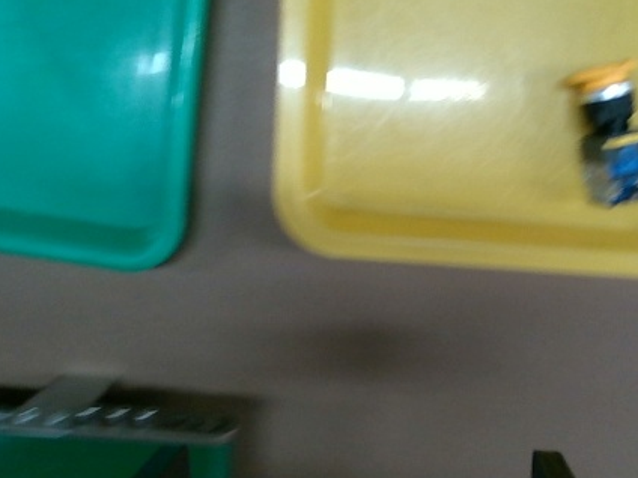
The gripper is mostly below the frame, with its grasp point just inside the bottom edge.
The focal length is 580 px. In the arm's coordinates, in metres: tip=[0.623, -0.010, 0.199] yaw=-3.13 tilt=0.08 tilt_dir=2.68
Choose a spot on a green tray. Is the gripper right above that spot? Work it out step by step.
Green tray: pixel (53, 71)
Going straight down, the gripper lands at: (359, 300)
Error right in the picture ≈ -0.167 m
Error up in the picture ≈ 0.139 m
Picture right, in the arm's axes = (cos(yaw), sin(yaw)) = (cos(-3.13), sin(-3.13)) = (-1.000, -0.012)
Picture up, in the arm's axes = (-sin(yaw), cos(yaw)) = (0.012, -1.000)
Move = error right * picture right + error up * picture up = -0.167 * (-1.000, -0.012) + 0.139 * (0.012, -1.000) = (0.169, -0.137) m
Goal = tip + move = (0.623, -0.010) + (0.169, -0.137) = (0.792, -0.147) m
Distance to move = sqrt(0.169^2 + (-0.137)^2) = 0.218 m
Lined up (within 0.02 m)? 0.218 >= 0.02, so no
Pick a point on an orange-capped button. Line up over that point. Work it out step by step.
Orange-capped button: pixel (610, 139)
Going straight down, the gripper lands at: (359, 300)
Error right in the picture ≈ 0.142 m
Error up in the picture ≈ 0.095 m
Picture right, in the arm's axes = (cos(yaw), sin(yaw)) = (cos(-3.13), sin(-3.13)) = (-1.000, -0.012)
Picture up, in the arm's axes = (-sin(yaw), cos(yaw)) = (0.012, -1.000)
Move = error right * picture right + error up * picture up = 0.142 * (-1.000, -0.012) + 0.095 * (0.012, -1.000) = (-0.141, -0.097) m
Goal = tip + move = (0.623, -0.010) + (-0.141, -0.097) = (0.482, -0.107) m
Distance to move = sqrt((-0.141)^2 + (-0.097)^2) = 0.171 m
Lined up to begin with (within 0.02 m)? 0.171 >= 0.02, so no
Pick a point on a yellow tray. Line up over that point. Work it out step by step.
Yellow tray: pixel (431, 161)
Going straight down, the gripper lands at: (359, 300)
Error right in the picture ≈ 0.046 m
Error up in the picture ≈ 0.084 m
Picture right, in the arm's axes = (cos(yaw), sin(yaw)) = (cos(-3.13), sin(-3.13)) = (-1.000, -0.012)
Picture up, in the arm's axes = (-sin(yaw), cos(yaw)) = (0.012, -1.000)
Move = error right * picture right + error up * picture up = 0.046 * (-1.000, -0.012) + 0.084 * (0.012, -1.000) = (-0.045, -0.085) m
Goal = tip + move = (0.623, -0.010) + (-0.045, -0.085) = (0.578, -0.095) m
Distance to move = sqrt((-0.045)^2 + (-0.085)^2) = 0.096 m
Lined up to begin with (within 0.02 m)? 0.096 >= 0.02, so no
